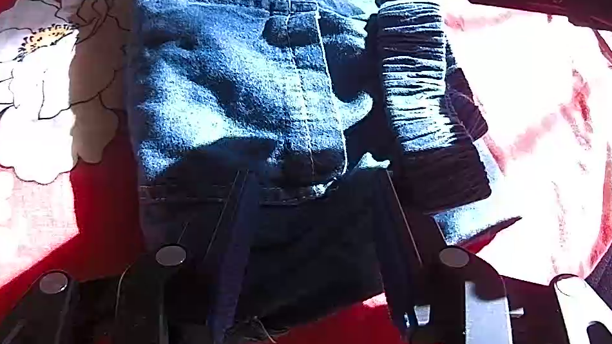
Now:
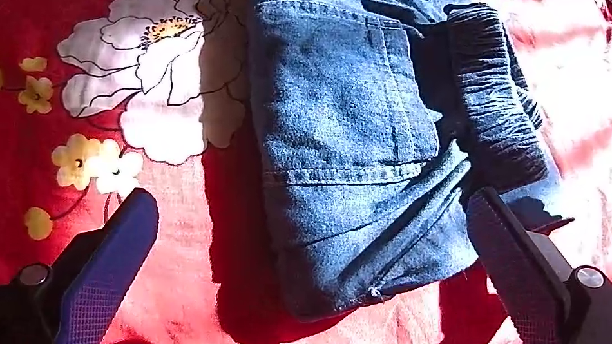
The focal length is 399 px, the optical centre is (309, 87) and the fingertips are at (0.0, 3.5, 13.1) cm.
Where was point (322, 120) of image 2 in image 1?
[205, 126]
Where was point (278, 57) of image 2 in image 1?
[160, 52]
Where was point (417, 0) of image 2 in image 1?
out of view
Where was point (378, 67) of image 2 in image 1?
[278, 63]
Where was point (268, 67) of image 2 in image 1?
[147, 64]
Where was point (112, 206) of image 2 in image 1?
out of view
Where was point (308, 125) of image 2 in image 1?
[188, 132]
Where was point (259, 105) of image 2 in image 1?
[135, 110]
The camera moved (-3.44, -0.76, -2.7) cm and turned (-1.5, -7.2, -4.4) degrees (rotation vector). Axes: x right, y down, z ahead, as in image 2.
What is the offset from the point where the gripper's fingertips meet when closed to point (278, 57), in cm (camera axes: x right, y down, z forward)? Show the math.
In image 1: (160, 52)
Lens distortion: too large to triangulate
Depth by eye ≈ 19.5 cm
Right of the camera = (x − centre x) × depth / focal length = (278 − 309) × 19.5 / 399 = -1.5 cm
Down from the camera = (y − centre y) × depth / focal length = (57 − 87) × 19.5 / 399 = -1.5 cm
From the fingertips = (right, down, depth) − fingertips = (-1.5, -1.5, 19.5) − (0.0, 3.5, 13.1) = (-1.5, -5.0, 6.4) cm
Between the fingers? no
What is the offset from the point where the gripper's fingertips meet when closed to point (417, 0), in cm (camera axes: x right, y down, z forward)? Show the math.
In image 1: out of view, so can't triangulate
Depth by eye ≈ 24.5 cm
Right of the camera ≈ 6.9 cm
Down from the camera ≈ -5.5 cm
From the fingertips = (right, down, depth) − fingertips = (6.9, -5.5, 24.5) − (0.0, 3.5, 13.1) = (6.9, -9.0, 11.4) cm
Between the fingers? no
